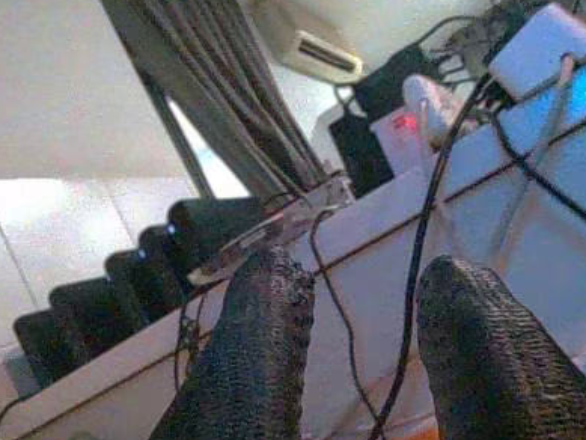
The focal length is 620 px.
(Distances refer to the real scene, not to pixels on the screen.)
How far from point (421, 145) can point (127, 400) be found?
41.8cm

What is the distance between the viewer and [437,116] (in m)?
0.487

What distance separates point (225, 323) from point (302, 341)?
0.47 inches

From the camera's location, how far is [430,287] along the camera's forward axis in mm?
95

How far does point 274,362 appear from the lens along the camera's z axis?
7.3cm

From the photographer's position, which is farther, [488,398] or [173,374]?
[173,374]

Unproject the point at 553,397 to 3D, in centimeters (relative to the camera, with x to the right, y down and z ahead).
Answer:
(2.8, 1.9, 6.4)

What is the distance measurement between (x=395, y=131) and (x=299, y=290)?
0.461 m

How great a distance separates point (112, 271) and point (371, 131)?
353 mm

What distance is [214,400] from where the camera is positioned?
0.218 ft

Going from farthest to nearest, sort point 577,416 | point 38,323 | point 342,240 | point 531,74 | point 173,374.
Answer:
point 38,323 → point 173,374 → point 342,240 → point 531,74 → point 577,416

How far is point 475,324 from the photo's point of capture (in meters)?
0.077

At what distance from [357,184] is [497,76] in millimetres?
180

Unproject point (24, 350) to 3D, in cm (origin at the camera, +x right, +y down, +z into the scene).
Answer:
(-33.5, 16.4, 76.3)

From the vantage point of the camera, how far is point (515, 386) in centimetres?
6.6

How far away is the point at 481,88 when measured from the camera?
1.530 ft

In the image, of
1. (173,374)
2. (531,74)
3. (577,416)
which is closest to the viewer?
(577,416)

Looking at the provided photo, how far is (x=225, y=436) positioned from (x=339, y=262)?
1.473 ft

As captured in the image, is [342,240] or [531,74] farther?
[342,240]

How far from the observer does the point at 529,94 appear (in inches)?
16.38

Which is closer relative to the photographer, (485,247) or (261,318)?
(261,318)

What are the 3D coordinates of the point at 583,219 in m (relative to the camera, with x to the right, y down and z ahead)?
(0.185, 0.000, 0.380)

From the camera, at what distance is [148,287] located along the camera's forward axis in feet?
2.307
